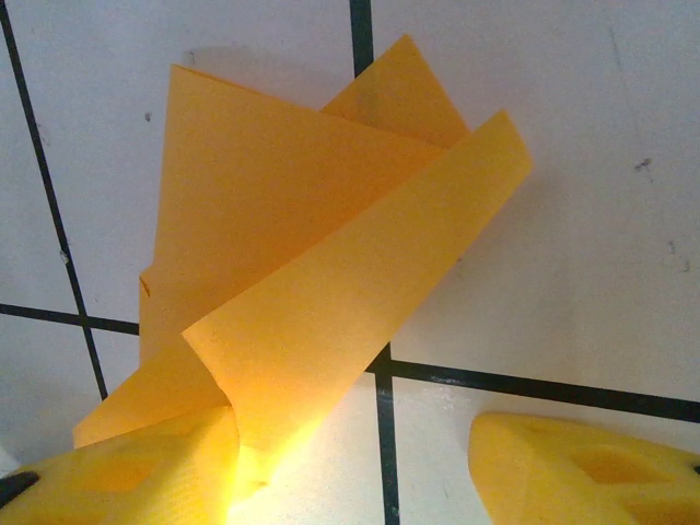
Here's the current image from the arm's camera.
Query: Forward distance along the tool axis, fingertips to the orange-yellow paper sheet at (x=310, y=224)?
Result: 0.5 inches
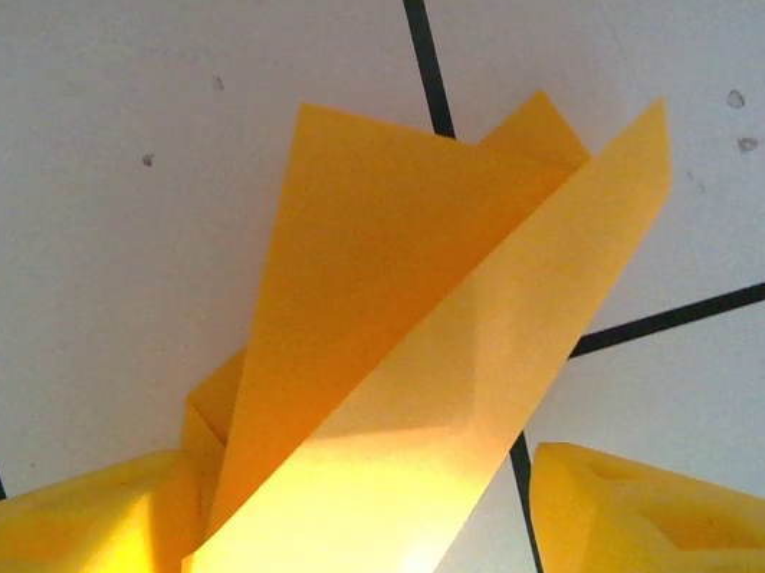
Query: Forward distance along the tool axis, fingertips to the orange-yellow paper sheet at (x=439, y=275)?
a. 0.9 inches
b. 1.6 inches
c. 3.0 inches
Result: a
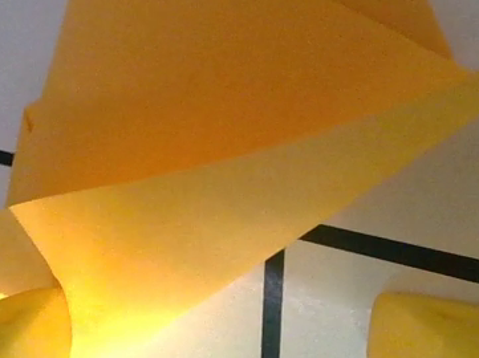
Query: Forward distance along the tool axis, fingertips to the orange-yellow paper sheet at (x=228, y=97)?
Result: 0.5 inches
